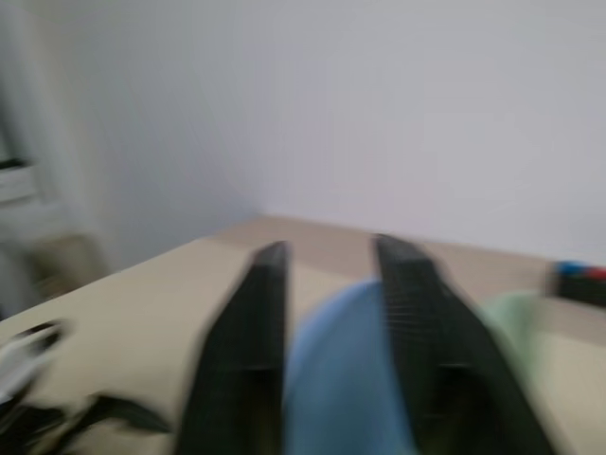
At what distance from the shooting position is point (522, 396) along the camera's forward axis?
0.192ft

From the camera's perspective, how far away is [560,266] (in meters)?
0.499

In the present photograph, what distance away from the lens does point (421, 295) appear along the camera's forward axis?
0.070m

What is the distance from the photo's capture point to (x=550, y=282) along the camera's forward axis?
0.504m

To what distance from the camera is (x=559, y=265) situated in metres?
0.502

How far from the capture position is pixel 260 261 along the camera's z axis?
8.0cm

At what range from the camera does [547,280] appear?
1.757ft

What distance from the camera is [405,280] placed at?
0.239 ft

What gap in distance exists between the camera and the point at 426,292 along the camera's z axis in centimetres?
7.0
